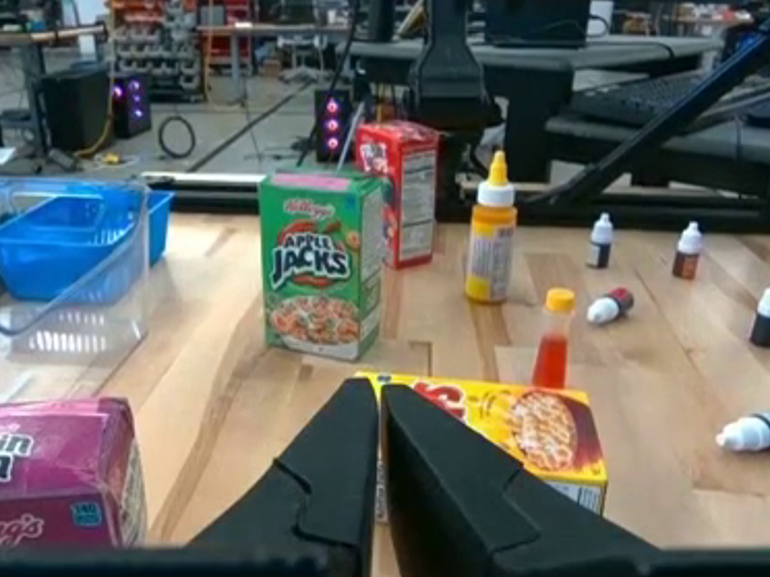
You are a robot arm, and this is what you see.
(1) If the pink Raisin Bran mini box at (13,474) were picked up and set down at the green box at (321,209), which way would it have moved across the image: left or right?
Solution: right
(2) State whether the pink Raisin Bran mini box at (13,474) lies to the right or left of the red box at (396,143) as seen in the image.
Solution: left
(3) Depth check: is the green box at (321,209) closer to or farther from the camera than the pink Raisin Bran mini box at (13,474) is? Answer closer or farther.
Solution: farther
(4) Robot gripper fingers open to 200 mm: is the green box at (321,209) narrow enough to fit between them?
Solution: yes
(5) To end up at the pink Raisin Bran mini box at (13,474), does the red box at (396,143) have to move farther from the camera or closer to it?
Solution: closer
